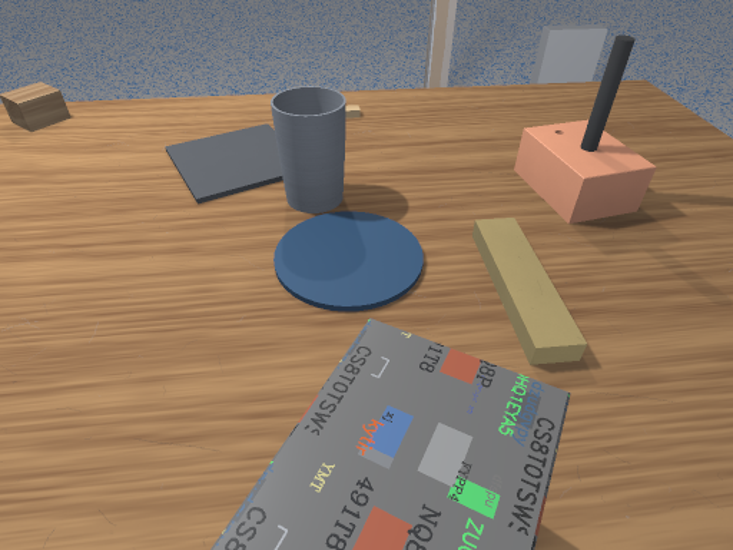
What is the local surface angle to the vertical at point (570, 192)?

1 deg.

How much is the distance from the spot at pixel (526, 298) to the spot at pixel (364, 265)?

0.089 m.

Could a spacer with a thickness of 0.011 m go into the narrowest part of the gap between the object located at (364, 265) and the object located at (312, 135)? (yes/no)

No.

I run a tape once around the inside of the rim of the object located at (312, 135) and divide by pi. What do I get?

0.042 m.

